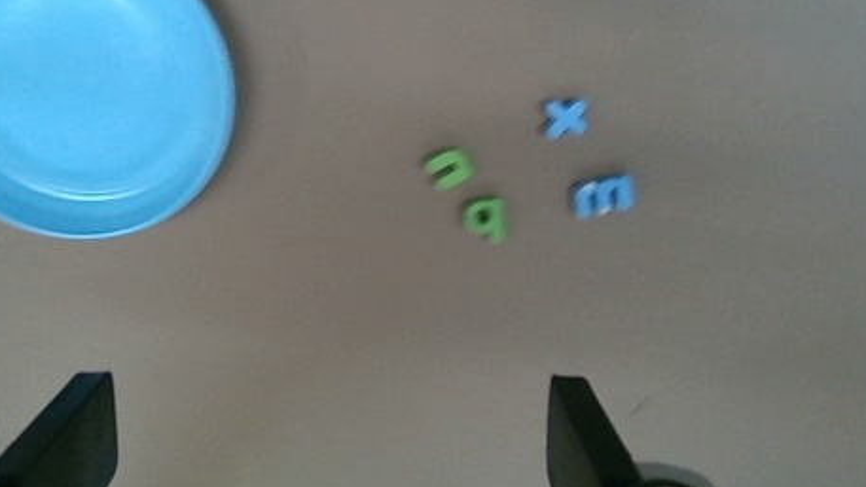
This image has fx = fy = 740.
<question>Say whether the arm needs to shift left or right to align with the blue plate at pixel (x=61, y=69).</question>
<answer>left</answer>
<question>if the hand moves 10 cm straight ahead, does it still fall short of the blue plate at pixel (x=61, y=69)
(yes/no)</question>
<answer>yes</answer>
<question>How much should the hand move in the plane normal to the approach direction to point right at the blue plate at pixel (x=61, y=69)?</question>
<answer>left 18.4 cm and up 8.0 cm</answer>
